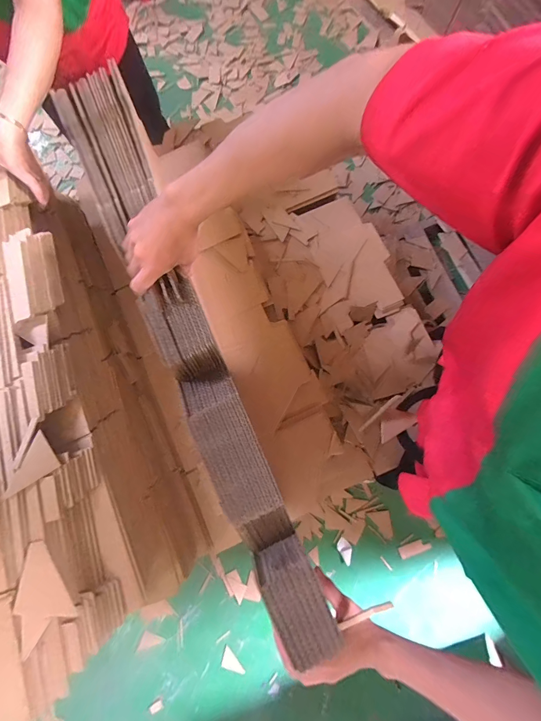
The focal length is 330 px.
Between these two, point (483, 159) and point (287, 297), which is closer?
point (483, 159)

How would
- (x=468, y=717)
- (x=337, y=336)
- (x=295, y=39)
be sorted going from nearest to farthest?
(x=468, y=717), (x=337, y=336), (x=295, y=39)

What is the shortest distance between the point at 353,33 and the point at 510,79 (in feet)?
7.752

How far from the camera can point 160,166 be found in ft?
2.845

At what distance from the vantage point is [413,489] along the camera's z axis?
56.9 centimetres

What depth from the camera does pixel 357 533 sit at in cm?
134.5

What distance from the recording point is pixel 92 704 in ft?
4.601

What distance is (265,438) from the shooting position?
2.571ft

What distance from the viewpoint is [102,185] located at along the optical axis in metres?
0.525

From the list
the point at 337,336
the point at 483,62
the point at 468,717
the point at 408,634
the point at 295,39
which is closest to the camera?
the point at 483,62

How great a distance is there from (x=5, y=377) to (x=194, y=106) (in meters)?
1.857

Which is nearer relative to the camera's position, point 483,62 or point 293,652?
point 483,62

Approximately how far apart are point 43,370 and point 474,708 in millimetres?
751

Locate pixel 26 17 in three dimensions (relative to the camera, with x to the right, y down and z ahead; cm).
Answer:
(-42.3, -59.3, 56.7)

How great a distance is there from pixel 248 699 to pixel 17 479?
141.1 centimetres

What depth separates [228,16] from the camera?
75.87 inches

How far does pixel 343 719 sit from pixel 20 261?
1764 millimetres

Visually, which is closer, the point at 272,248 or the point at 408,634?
the point at 272,248

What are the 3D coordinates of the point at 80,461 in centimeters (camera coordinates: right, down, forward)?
(-32.8, 17.4, 56.4)

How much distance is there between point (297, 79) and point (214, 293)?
1.686 meters

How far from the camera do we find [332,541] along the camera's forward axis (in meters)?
1.355

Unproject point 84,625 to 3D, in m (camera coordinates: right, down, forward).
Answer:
(-0.296, 0.421, 0.520)

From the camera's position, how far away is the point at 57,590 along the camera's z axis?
1.680 ft
